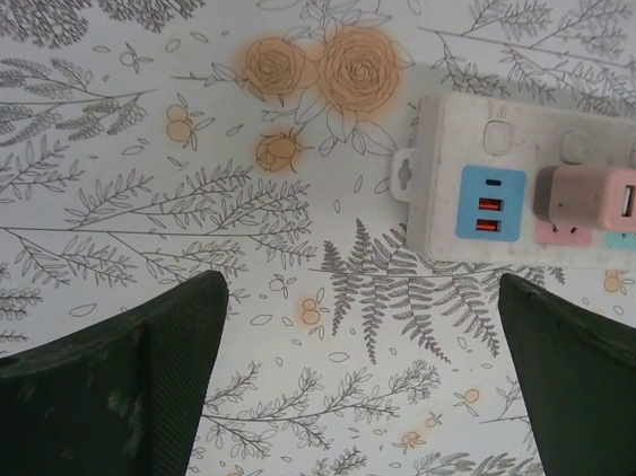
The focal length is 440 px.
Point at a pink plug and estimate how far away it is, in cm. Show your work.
Pixel: (610, 202)
Endpoints: (614, 231), (620, 169)
Apparent size = sqrt((620 - 614)^2 + (231 - 169)^2) = 62 px
Actual size ≈ 2.4 cm
Distance = focal length * actual size / apparent size = 440 * 2.4 / 62 = 17.0 cm
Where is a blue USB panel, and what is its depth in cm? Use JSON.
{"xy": [491, 202], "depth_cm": 21.0}
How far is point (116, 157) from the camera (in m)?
0.20
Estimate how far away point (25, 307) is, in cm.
19.5
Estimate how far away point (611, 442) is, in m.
0.08
